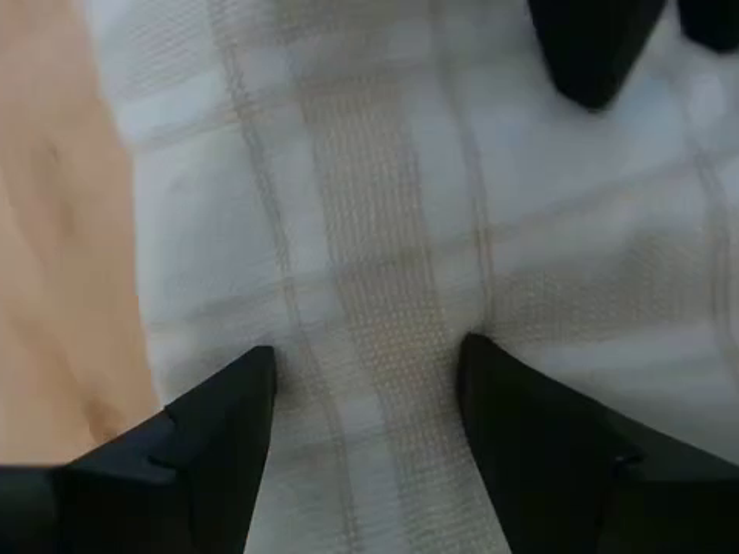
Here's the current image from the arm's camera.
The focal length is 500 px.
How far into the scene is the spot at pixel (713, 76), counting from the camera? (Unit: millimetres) 95 millimetres.
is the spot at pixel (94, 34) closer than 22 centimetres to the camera Yes.
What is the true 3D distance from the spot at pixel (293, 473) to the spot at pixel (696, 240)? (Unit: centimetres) 8.9 centimetres.
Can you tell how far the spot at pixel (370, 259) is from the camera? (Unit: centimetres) 10.0 centimetres.
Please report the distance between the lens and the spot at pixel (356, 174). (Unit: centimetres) 10.0 centimetres.
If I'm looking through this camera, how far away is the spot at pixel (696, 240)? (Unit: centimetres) 9.4 centimetres.
